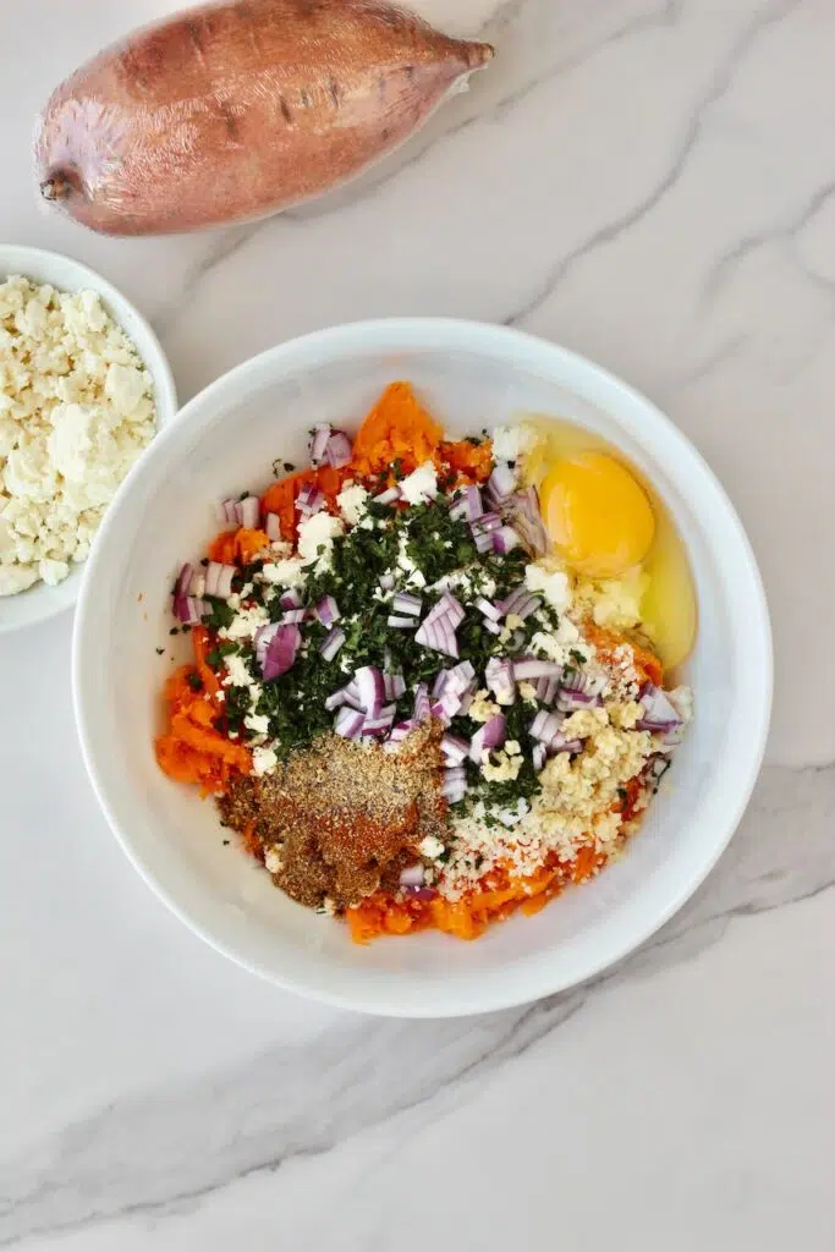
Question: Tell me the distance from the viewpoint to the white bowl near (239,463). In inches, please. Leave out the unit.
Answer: 21.2

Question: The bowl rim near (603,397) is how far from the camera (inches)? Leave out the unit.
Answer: 20.2

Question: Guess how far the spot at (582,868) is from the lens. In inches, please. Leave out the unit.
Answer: 20.8

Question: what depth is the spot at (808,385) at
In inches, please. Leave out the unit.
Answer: 22.0

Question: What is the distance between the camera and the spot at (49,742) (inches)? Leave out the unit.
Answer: 22.2

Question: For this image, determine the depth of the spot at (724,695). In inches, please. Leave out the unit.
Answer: 20.6

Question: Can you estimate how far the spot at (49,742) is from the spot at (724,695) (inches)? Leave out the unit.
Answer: 10.1

